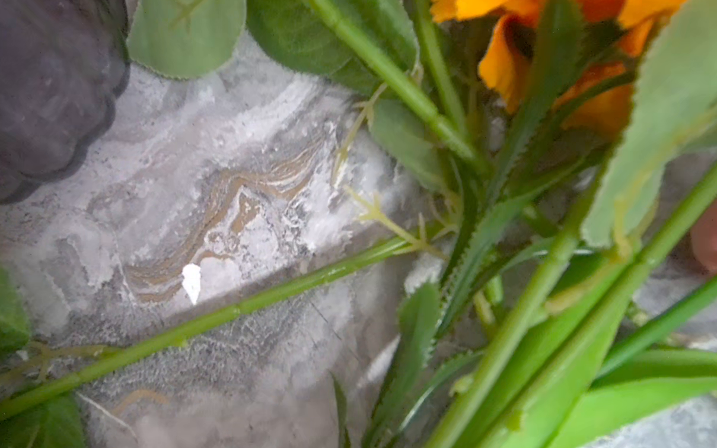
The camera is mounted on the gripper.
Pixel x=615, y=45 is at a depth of 10.0cm.
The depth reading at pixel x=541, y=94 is 10.8cm.
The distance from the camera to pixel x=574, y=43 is 10.0cm.
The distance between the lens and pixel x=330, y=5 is 11.1cm.
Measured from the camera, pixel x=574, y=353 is 10.6cm away.
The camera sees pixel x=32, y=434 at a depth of 10.4cm.
